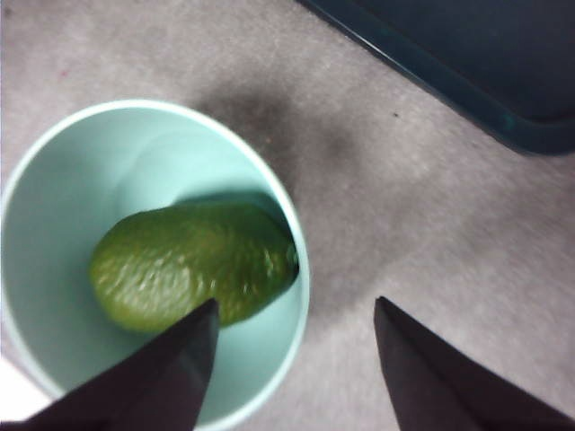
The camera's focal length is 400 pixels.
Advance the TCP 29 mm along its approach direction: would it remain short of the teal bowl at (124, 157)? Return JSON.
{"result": true}
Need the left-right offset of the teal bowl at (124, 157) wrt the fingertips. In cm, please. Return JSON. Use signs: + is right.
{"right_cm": -7.4}
